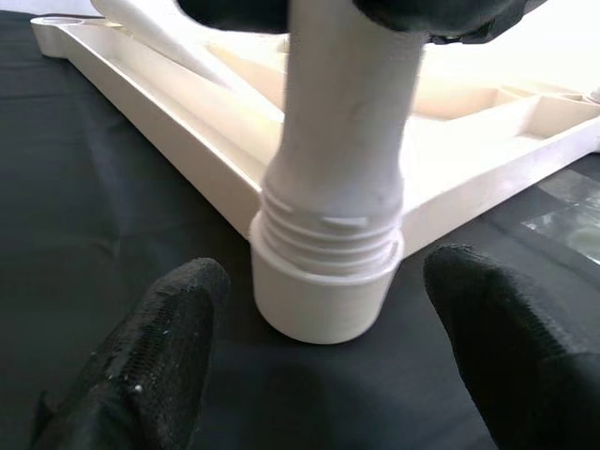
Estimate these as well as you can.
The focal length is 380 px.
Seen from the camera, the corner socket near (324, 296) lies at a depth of 12.0 cm.
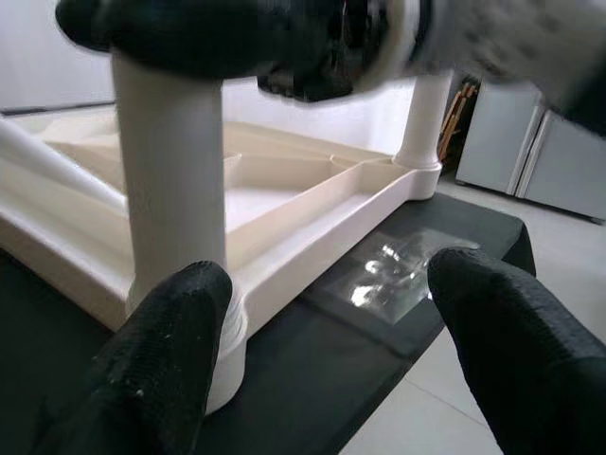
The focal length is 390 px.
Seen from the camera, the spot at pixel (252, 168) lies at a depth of 46.5 cm.
